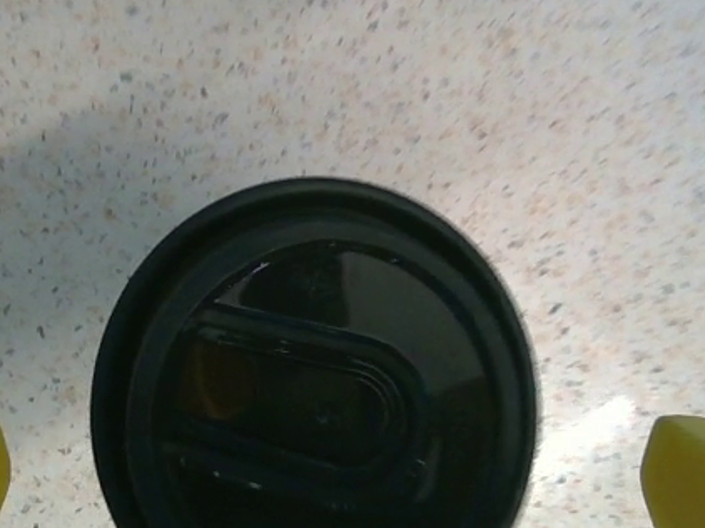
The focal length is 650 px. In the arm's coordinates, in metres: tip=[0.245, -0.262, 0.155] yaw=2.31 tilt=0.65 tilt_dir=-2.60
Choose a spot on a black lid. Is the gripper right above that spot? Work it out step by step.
Black lid: at (316, 391)
Going straight down, the gripper lands at: (302, 418)
Offset right in the picture ≈ 0.003 m
Offset up in the picture ≈ 0.006 m
Picture right, in the arm's axes = (cos(yaw), sin(yaw)) = (cos(2.31), sin(2.31)) = (-0.674, 0.739)
Picture up, in the arm's axes = (-sin(yaw), cos(yaw)) = (-0.739, -0.674)
Move = offset right · picture right + offset up · picture up = 0.003 · (-0.674, 0.739) + 0.006 · (-0.739, -0.674) = (-0.006, -0.002) m
New position = tip + move = (0.245, -0.262) + (-0.006, -0.002) = (0.239, -0.264) m
Length of the move = √((-0.006)² + (-0.002)²) = 0.006 m
Lined up (within 0.02 m)? 0.006 < 0.02, so yes
